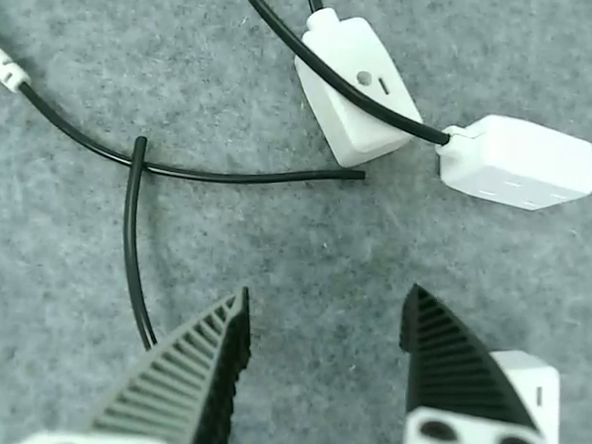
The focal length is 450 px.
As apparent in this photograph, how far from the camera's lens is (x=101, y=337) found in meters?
0.141

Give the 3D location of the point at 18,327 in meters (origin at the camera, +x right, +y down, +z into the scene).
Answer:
(-0.085, 0.032, 0.137)

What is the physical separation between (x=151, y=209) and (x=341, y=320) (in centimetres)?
7.4

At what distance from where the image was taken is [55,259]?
0.462ft

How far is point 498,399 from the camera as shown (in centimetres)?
8.3

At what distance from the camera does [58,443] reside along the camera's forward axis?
0.231 feet

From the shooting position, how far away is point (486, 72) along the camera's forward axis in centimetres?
17.8

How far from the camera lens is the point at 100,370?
0.140 metres

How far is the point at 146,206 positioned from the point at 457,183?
10.5 centimetres

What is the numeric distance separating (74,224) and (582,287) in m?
0.183

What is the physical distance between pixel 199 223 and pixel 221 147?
0.090ft

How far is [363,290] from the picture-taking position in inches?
6.28

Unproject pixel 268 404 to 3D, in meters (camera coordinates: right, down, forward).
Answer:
(-0.009, 0.060, 0.150)

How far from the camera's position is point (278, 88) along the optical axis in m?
0.160

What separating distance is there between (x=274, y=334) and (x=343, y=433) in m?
0.041

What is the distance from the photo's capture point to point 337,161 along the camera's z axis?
159mm

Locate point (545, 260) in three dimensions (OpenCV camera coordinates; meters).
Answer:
(0.094, 0.015, 0.174)

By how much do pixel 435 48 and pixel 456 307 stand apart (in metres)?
0.098
